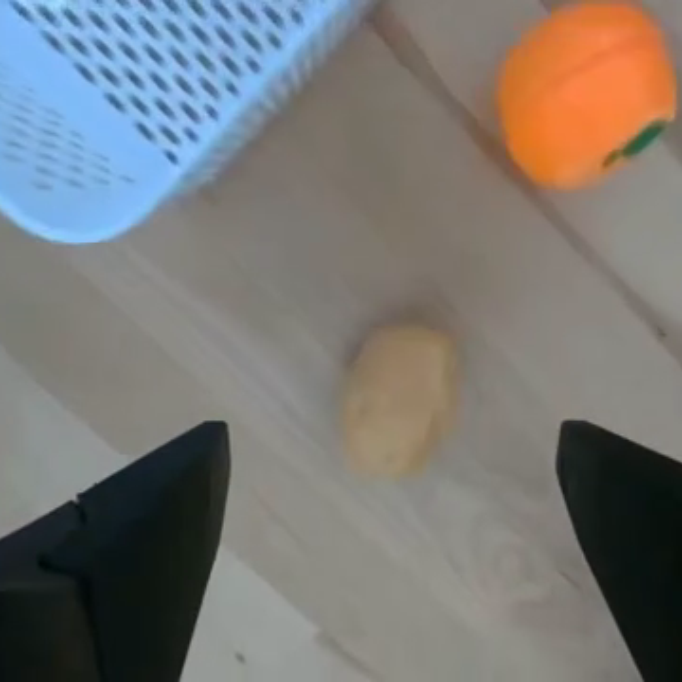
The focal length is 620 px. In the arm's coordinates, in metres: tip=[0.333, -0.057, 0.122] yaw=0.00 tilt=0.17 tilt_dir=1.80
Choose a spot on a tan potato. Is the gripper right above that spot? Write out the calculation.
Tan potato: pixel (400, 400)
Going straight down, the gripper lands at: (385, 342)
Error right in the image ~ 0.005 m
Error up in the image ~ -0.020 m
Image right, in the arm's axes = (cos(yaw), sin(yaw)) = (cos(0.00), sin(0.00)) = (1.000, 0.000)
Image up, in the arm's axes = (-sin(yaw), cos(yaw)) = (0.000, 1.000)
Move = error right * image right + error up * image up = 0.005 * (1.000, 0.000) + (-0.020) * (0.000, 1.000) = (0.005, -0.020) m
Goal = tip + move = (0.333, -0.057) + (0.005, -0.020) = (0.338, -0.077) m
Length of the move = sqrt(0.005**2 + (-0.020)**2) = 0.021 m
Lined up (within 0.02 m)? 0.021 >= 0.02, so no
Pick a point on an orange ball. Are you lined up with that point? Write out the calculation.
Orange ball: pixel (590, 76)
Going straight down, the gripper lands at: (385, 342)
Error right in the image ~ 0.057 m
Error up in the image ~ 0.083 m
Image right, in the arm's axes = (cos(yaw), sin(yaw)) = (cos(0.00), sin(0.00)) = (1.000, 0.000)
Image up, in the arm's axes = (-sin(yaw), cos(yaw)) = (0.000, 1.000)
Move = error right * image right + error up * image up = 0.057 * (1.000, 0.000) + 0.083 * (0.000, 1.000) = (0.057, 0.083) m
Goal = tip + move = (0.333, -0.057) + (0.057, 0.083) = (0.390, 0.026) m
Length of the move = sqrt(0.057**2 + 0.083**2) = 0.101 m
Lined up (within 0.02 m)? 0.101 >= 0.02, so no
